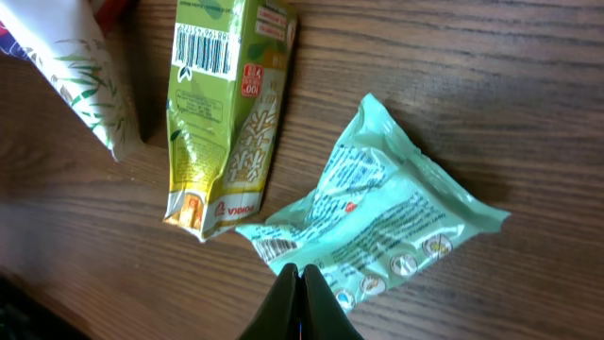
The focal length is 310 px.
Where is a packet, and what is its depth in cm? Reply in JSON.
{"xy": [233, 33], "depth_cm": 13.2}
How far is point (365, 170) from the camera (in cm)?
14.0
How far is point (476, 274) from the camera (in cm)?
15.8
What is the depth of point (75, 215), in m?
0.31
